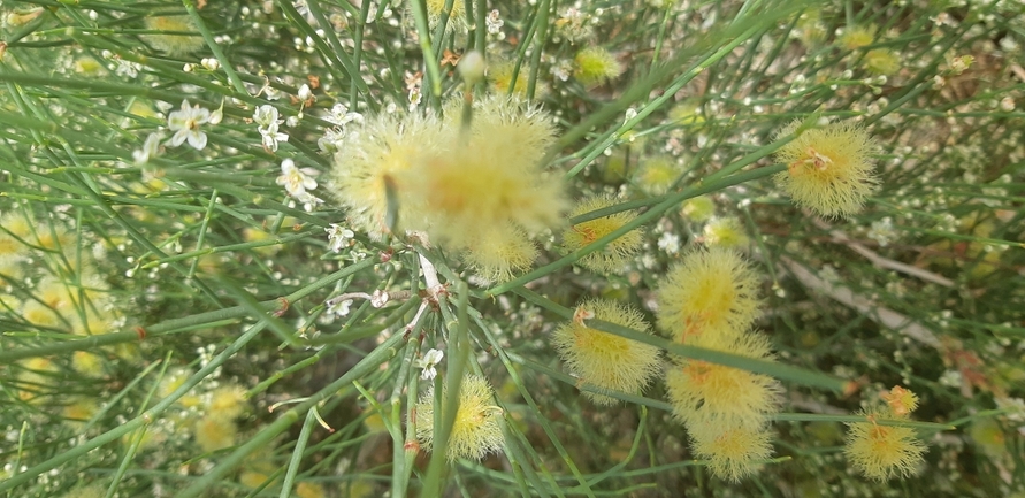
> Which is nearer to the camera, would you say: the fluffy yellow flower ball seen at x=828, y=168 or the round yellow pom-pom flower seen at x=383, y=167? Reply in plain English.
The nearer to the camera, of the fluffy yellow flower ball seen at x=828, y=168 and the round yellow pom-pom flower seen at x=383, y=167, is the round yellow pom-pom flower.
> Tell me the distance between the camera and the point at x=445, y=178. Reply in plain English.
The point at x=445, y=178 lies at roughly 7.0 cm from the camera.
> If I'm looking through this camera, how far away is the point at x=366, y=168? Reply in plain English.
In camera coordinates, the point at x=366, y=168 has a depth of 8.5 cm.
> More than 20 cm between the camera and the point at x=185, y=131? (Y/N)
N
